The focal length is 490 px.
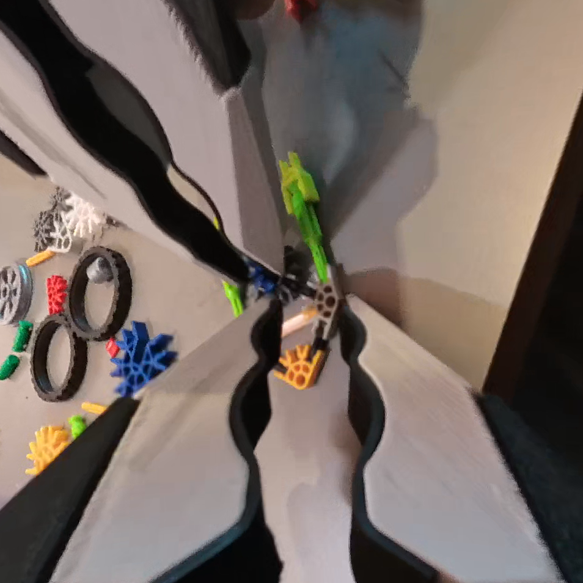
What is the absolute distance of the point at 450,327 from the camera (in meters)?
0.13

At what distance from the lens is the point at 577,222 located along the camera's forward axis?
0.21 m

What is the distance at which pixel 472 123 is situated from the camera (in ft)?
0.46

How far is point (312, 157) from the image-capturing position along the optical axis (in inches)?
6.88

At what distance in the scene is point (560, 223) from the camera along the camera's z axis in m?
0.13

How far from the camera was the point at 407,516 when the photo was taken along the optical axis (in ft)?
0.22

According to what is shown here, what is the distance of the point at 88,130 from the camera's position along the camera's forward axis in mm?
134

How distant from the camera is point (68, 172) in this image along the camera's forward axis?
5.55 inches

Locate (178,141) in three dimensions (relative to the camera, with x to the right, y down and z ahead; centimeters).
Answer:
(-2.6, -3.4, 12.5)

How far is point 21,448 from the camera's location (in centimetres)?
26.7
